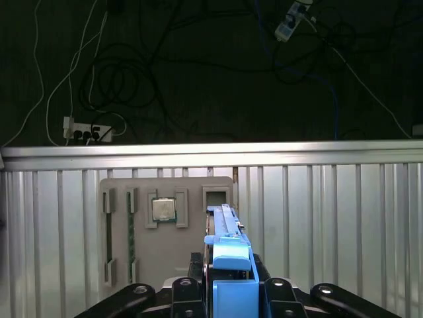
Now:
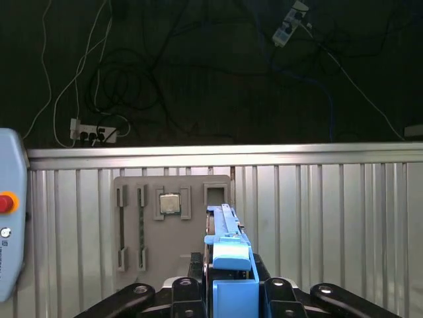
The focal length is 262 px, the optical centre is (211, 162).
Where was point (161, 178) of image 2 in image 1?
[154, 180]
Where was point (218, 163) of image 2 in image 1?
[219, 163]
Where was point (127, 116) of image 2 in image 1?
[123, 114]
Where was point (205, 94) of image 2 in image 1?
[204, 91]
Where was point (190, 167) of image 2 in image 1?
[187, 168]
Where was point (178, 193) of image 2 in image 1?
[173, 197]
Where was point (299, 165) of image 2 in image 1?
[310, 166]
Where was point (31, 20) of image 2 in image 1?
[22, 13]
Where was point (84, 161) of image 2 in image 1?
[67, 161]
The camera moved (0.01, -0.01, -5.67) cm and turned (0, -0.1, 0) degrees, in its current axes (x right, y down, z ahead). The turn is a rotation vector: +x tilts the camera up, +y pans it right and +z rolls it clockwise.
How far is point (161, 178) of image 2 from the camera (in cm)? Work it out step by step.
In image 1: (154, 180)
Lens distortion: small
Without the rotation = (154, 180) rotated by (0, 0.1, 0) degrees = (154, 180)
Parallax in x = 154 − 161 = -7 px, too small to triangulate
Depth by eye ≈ 46.4 cm
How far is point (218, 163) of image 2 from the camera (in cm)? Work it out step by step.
In image 1: (219, 163)
Lens distortion: small
Without the rotation = (219, 163) rotated by (0, 0.1, 0) degrees = (219, 163)
Parallax in x = 219 − 218 = 1 px, too small to triangulate
Depth by eye ≈ 47.5 cm
